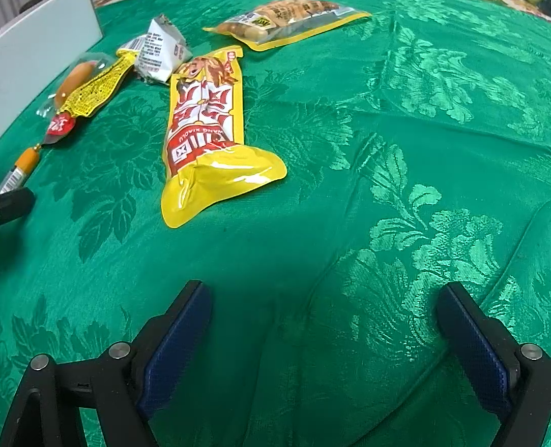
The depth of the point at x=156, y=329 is 8.8 centimetres.
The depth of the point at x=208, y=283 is 13.0 centimetres.
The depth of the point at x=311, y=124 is 17.6 centimetres.
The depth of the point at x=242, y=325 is 11.8 centimetres.
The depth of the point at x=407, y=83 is 19.1 centimetres.
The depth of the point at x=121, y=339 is 12.0 centimetres.
